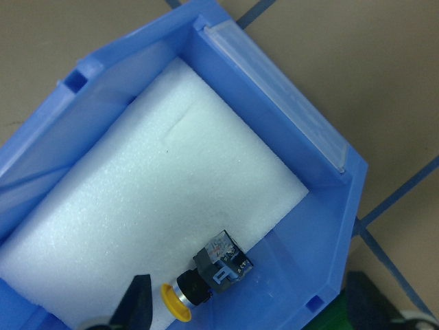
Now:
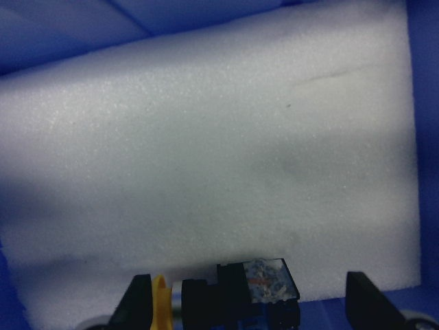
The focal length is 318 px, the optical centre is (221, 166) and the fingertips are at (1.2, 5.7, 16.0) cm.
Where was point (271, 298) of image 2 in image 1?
[221, 255]
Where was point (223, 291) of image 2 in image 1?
[198, 268]
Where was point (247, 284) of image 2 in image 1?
[209, 256]
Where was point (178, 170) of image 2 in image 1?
[136, 223]
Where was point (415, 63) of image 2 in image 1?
[213, 87]
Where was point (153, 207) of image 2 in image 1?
[137, 251]
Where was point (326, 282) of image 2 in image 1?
[258, 225]
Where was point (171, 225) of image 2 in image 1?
[154, 253]
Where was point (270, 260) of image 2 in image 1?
[218, 235]
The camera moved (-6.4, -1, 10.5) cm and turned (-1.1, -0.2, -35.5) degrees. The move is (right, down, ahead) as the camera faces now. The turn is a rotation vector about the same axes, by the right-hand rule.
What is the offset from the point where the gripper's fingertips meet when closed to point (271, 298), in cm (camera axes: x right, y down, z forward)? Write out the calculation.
In image 1: (221, 255)
Lens distortion: small
Without the rotation = (221, 255) rotated by (1.1, 0.2, 35.5) degrees = (172, 233)
Parallax in x = 172 − 271 = -99 px
Pixels from centre = 172 − 221 = -49 px
Depth = (focal length × move right − pixels from centre × move ahead) / parallax = (318 × (-6.4) − (-49) × 10.5) / (-99) = (-2035.2 − (-514.5)) / (-99) = -1520.7 / (-99) = 15.4 cm
Right of the camera = (x − centre x) × depth / focal length = (271 − 221) × 15.4 / 318 = 2.4 cm
Down from the camera = (y − centre y) × depth / focal length = (298 − 166) × 15.4 / 318 = 6.4 cm
From the fingertips = (right, down, depth) − fingertips = (2.4, 6.4, 15.4) − (1.2, 5.7, 16.0) = (1.2, 0.7, -0.6) cm
Would the fingertips close on that exact spot? yes
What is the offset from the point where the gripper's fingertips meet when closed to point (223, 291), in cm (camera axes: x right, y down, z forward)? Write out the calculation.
In image 1: (198, 268)
Lens distortion: small
Without the rotation = (198, 268) rotated by (1.1, 0.2, 35.5) degrees = (146, 230)
Parallax in x = 146 − 223 = -77 px
Pixels from centre = 146 − 221 = -75 px
Depth = (focal length × move right − pixels from centre × move ahead) / parallax = (318 × (-6.4) − (-75) × 10.5) / (-77) = (-2035.2 − (-787.5)) / (-77) = -1247.7 / (-77) = 16.2 cm
Right of the camera = (x − centre x) × depth / focal length = (223 − 221) × 16.2 / 318 = 0.1 cm
Down from the camera = (y − centre y) × depth / focal length = (291 − 166) × 16.2 / 318 = 6.4 cm
From the fingertips = (right, down, depth) − fingertips = (0.1, 6.4, 16.2) − (1.2, 5.7, 16.0) = (-1.1, 0.7, 0.2) cm
Would the fingertips close on that exact spot? yes
